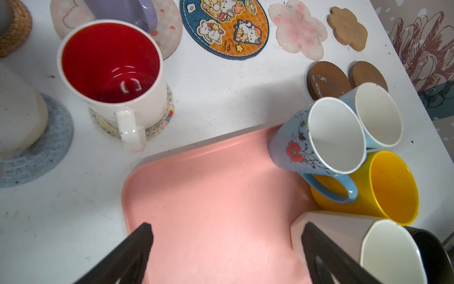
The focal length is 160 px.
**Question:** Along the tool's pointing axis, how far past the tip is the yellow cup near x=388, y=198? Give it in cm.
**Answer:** I'd say 9.3 cm.

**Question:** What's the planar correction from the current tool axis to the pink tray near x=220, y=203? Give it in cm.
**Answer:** The sideways and vertical offset from the gripper's axis to the pink tray near x=220, y=203 is 0.8 cm left and 8.9 cm down.

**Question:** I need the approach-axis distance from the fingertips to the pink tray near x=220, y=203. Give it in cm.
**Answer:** Looks like 9.9 cm.

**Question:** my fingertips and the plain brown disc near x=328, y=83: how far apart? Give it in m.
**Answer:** roughly 0.357 m

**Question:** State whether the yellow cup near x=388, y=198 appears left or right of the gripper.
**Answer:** Easy: right.

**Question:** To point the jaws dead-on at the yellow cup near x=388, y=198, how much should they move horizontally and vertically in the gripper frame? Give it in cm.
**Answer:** The in-plane displacement from the gripper axis to the yellow cup near x=388, y=198 amounts to 21.6 cm right and 7.4 cm down.

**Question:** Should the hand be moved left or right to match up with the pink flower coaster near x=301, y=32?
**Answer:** The pink flower coaster near x=301, y=32? right.

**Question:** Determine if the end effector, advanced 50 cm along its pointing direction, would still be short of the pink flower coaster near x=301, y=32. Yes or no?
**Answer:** no

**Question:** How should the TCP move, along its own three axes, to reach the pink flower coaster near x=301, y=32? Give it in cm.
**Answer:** The gripper should go 17.2 cm right, 12.7 cm up and 36.2 cm forward.

